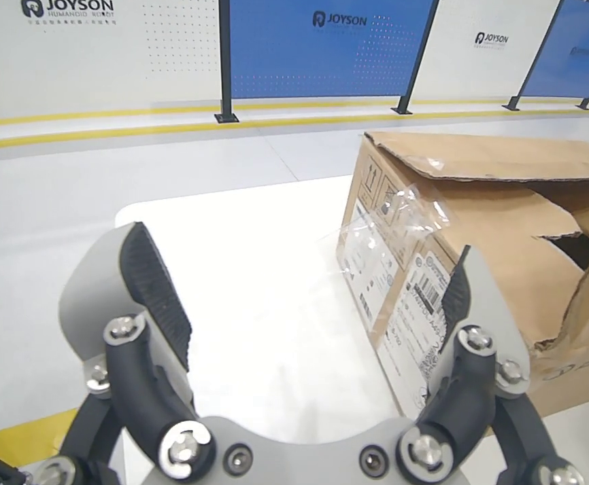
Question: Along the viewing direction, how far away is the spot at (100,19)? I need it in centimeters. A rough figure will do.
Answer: 155

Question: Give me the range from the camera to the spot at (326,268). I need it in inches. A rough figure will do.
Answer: 16

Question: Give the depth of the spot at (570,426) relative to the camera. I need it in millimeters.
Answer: 274

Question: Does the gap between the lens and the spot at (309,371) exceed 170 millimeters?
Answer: yep

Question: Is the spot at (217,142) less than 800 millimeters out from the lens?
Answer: nope

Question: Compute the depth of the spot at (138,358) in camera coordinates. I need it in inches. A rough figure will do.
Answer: 3

